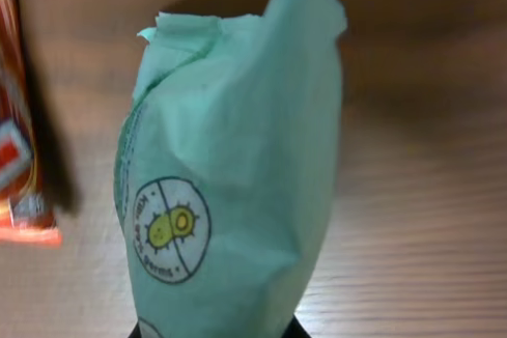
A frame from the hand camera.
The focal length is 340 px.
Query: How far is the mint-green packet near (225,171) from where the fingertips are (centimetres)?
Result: 5.1
